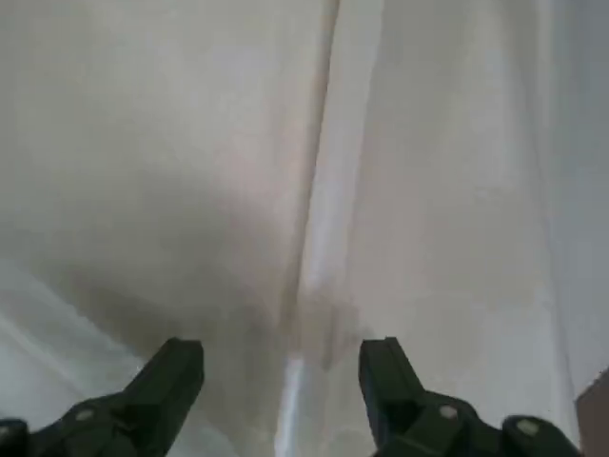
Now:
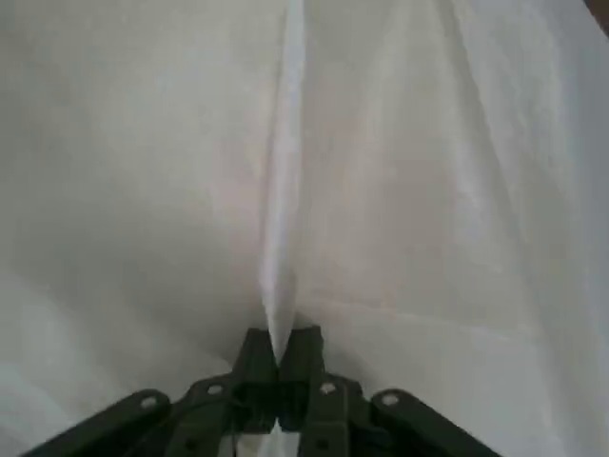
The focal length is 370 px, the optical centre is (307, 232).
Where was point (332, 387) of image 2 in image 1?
on the gripper
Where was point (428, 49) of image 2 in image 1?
out of view
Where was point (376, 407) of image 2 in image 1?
on the gripper
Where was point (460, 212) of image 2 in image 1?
out of view
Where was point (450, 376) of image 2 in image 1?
[388, 77]
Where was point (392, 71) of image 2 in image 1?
out of view
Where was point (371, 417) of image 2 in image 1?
on the gripper
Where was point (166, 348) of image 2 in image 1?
[62, 15]
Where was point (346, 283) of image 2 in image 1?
out of view
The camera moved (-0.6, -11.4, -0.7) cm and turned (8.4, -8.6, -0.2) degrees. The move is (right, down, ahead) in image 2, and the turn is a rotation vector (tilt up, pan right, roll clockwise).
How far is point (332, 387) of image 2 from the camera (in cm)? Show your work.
Same point in image 1: it moves with the camera, so can't triangulate
Depth ~ 10.1 cm
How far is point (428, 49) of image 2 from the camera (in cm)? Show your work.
Same point in image 1: out of view, so can't triangulate
Depth ~ 17.3 cm
